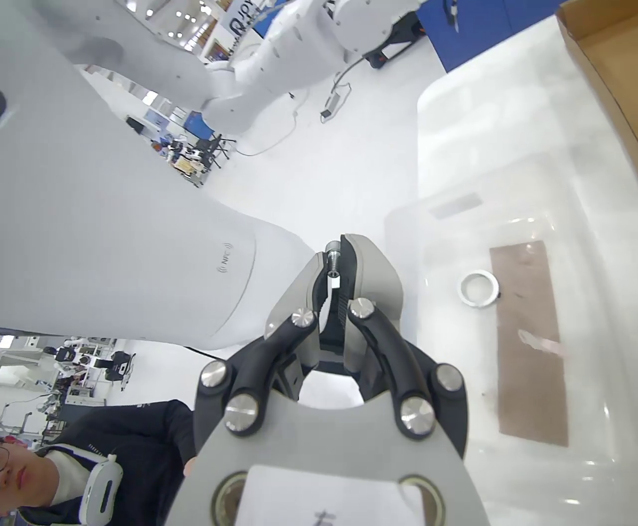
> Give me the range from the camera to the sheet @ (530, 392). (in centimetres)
23.9 centimetres
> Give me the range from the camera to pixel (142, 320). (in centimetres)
25.7 centimetres
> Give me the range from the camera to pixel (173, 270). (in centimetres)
26.0 centimetres
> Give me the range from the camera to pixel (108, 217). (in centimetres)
20.0 centimetres
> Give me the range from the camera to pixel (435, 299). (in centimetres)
34.1 centimetres
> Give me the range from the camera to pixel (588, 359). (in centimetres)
21.7 centimetres
